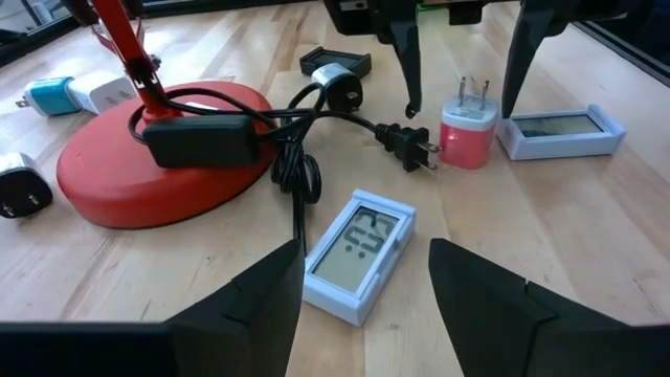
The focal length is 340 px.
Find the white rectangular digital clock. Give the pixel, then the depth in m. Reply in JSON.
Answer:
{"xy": [359, 251], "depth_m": 0.154}

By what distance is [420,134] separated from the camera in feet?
0.654

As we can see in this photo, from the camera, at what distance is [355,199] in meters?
0.176

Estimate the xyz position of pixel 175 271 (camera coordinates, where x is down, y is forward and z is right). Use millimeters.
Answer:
(41, 172, -83)

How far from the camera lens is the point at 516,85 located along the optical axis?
190mm

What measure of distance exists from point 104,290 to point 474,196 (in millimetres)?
200

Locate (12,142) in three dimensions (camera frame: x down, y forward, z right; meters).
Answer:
(-0.042, 0.293, -0.285)

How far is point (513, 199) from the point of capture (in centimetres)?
18.5

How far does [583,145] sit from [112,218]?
279mm

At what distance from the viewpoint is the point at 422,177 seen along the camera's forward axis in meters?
0.205

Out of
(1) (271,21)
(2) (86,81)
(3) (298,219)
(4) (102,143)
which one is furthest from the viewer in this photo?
(1) (271,21)

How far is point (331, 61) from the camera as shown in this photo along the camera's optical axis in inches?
12.66

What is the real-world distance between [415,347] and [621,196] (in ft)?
0.466

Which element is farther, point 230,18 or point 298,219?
point 230,18

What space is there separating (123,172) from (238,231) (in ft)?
0.261

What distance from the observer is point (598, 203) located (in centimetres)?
17.7

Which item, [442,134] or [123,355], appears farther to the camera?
[442,134]

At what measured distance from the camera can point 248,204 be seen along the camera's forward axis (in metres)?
0.204

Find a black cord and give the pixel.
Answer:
[308,113]
